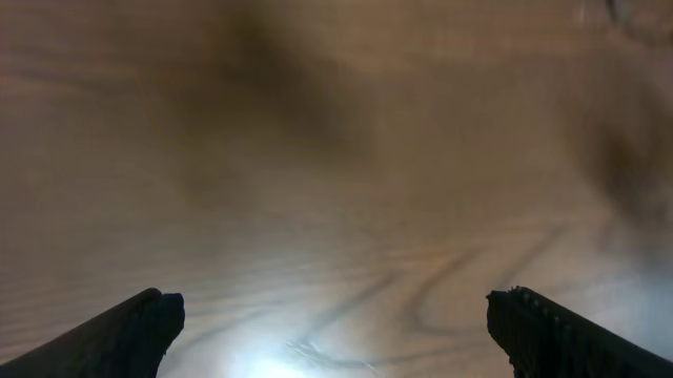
Estimate the extra distance from the camera to the spot at (431, 168) compared with the spot at (223, 229). In cm, please.
5.3 cm
Measured from the camera, is the spot at (357, 251) farther than the spot at (103, 169)? (Y/N)
Y
Would you say the spot at (321, 214) sits under 20 cm away from the camera? (Y/N)
N
What's the range from the camera to the spot at (182, 95) (cm)?
25.3 cm
